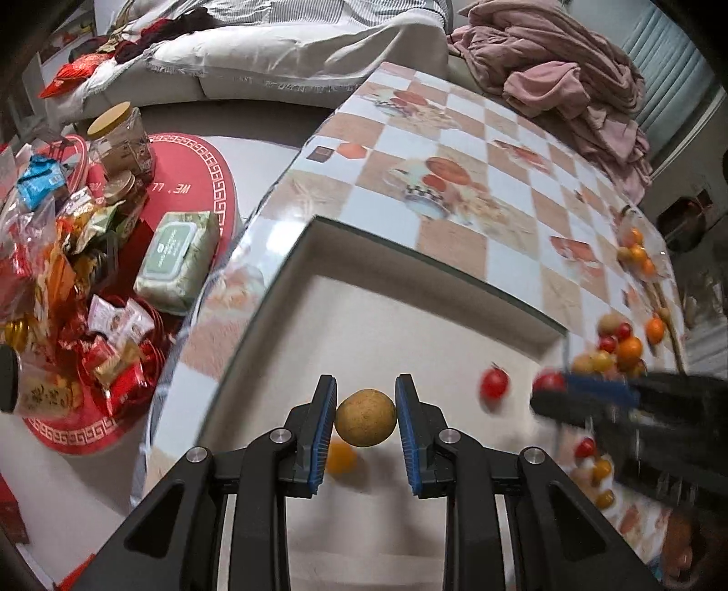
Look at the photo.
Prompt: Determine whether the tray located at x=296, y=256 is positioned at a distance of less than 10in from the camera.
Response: Yes.

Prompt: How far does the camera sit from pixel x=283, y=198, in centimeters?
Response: Pixel x=283, y=198 sits about 21.5cm away.

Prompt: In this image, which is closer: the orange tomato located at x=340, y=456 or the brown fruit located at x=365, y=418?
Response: That would be the brown fruit.

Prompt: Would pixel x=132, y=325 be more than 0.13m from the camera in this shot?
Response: Yes.

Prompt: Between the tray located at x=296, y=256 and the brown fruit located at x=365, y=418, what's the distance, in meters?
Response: Estimated: 0.105m.

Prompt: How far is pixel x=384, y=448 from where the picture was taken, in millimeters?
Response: The depth is 153mm.

